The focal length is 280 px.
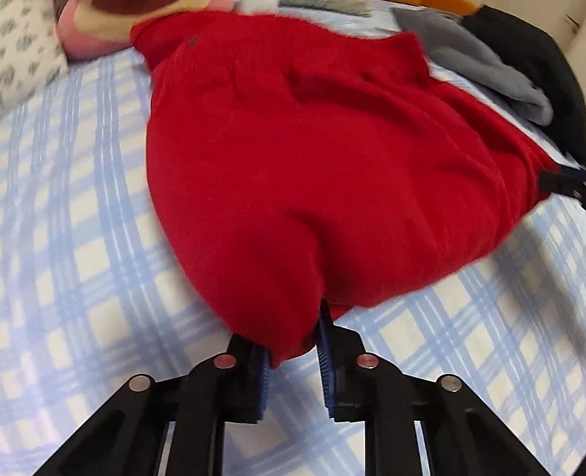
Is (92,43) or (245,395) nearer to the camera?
(245,395)

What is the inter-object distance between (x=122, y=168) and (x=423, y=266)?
9.47 inches

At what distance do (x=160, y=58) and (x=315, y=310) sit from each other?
0.324 m

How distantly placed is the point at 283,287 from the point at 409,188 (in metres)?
0.090

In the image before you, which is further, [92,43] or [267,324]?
[92,43]

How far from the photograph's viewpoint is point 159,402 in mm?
63

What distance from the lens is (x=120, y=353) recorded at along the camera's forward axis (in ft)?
0.460

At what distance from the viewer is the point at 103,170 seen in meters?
0.204

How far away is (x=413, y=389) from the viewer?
0.224 feet

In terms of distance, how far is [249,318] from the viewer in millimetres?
94

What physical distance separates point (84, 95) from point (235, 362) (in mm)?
403

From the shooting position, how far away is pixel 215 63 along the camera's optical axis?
165 millimetres

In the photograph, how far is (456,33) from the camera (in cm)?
35.4

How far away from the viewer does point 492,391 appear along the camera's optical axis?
0.501ft

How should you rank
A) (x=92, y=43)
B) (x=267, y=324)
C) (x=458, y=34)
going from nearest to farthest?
(x=267, y=324)
(x=92, y=43)
(x=458, y=34)

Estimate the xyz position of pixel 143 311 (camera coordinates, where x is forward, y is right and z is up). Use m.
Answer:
(0.155, -0.095, -0.047)

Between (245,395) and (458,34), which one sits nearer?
(245,395)

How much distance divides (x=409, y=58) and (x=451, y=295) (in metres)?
0.213

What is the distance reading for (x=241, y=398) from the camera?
2.63 inches

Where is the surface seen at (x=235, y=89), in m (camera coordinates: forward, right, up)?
(0.158, -0.036, 0.095)

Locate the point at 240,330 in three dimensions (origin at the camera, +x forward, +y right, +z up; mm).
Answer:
(95, -19, -33)

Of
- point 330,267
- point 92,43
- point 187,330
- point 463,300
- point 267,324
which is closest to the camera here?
point 267,324

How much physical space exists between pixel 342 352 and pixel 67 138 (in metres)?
0.342
